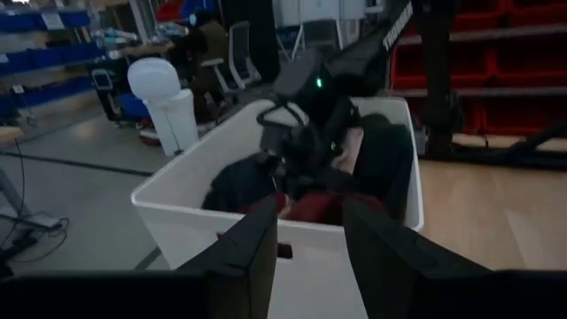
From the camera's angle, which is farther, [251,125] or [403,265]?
[251,125]

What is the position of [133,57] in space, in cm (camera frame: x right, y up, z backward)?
(-174.4, 120.3, -326.4)

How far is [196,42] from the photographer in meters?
3.12

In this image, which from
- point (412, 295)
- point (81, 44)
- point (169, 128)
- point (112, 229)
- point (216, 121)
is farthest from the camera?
point (81, 44)

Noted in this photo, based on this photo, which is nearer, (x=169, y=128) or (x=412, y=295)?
(x=412, y=295)

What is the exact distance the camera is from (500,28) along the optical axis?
165.8cm

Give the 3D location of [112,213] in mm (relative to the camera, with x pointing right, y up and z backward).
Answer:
(-1199, -362, -1979)

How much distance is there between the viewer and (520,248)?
1.508 feet

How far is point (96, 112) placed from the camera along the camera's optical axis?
413.4cm

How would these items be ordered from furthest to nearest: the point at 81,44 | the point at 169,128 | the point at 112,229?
1. the point at 81,44
2. the point at 169,128
3. the point at 112,229

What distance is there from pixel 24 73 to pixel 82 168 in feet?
6.23

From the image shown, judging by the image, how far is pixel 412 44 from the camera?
1.90 metres

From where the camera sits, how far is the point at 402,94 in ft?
6.47

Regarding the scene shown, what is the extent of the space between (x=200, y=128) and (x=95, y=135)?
1.43 metres

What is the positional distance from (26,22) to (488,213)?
4.87 metres

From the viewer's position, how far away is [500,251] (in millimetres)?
461

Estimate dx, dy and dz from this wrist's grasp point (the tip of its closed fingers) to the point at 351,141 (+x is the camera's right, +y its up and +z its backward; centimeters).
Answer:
(7.6, 4.6, -26.5)

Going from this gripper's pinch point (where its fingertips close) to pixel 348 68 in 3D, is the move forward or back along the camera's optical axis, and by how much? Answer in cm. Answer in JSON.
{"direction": "forward", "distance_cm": 27.7}

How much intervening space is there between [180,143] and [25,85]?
2.51 meters

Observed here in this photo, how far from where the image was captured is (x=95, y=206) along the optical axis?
6.831 ft

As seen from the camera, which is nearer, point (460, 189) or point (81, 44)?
point (460, 189)

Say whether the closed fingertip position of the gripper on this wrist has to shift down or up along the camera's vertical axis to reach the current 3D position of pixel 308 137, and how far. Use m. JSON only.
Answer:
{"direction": "up", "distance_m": 0.049}

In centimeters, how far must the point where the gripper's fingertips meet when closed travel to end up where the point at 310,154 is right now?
24.2

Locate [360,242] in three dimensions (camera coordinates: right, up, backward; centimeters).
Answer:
(2.3, -2.5, -8.8)

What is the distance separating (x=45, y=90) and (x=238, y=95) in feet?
8.18

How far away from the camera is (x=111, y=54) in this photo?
11.378 feet

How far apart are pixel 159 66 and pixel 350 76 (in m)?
2.39
